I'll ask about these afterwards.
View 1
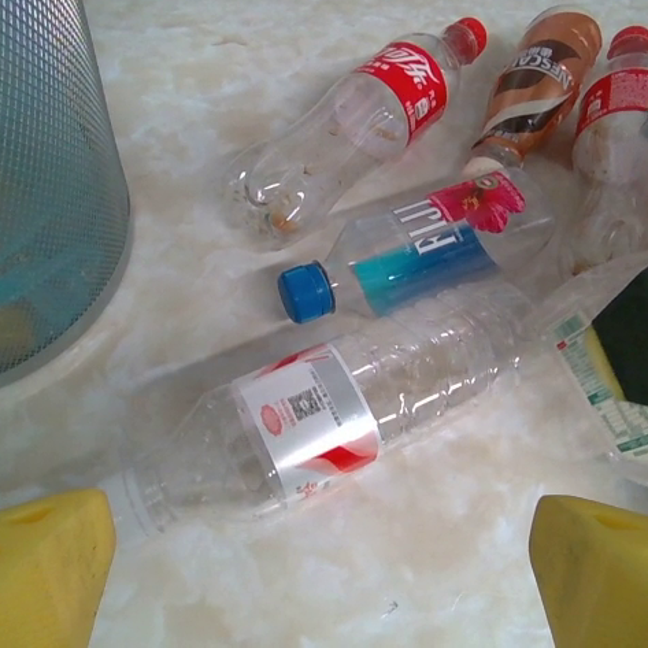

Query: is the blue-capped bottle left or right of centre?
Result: right
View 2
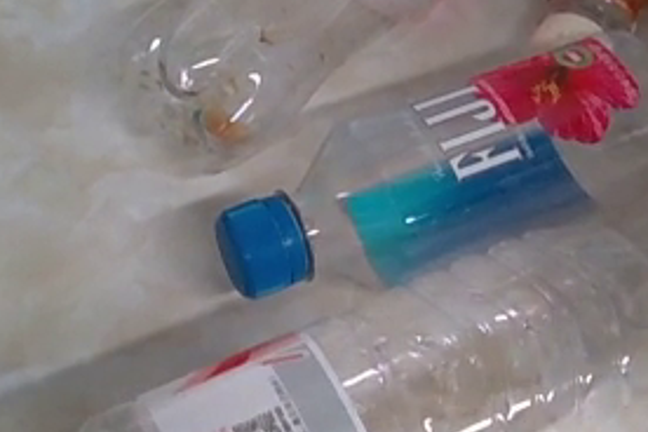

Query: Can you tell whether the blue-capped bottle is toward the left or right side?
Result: right
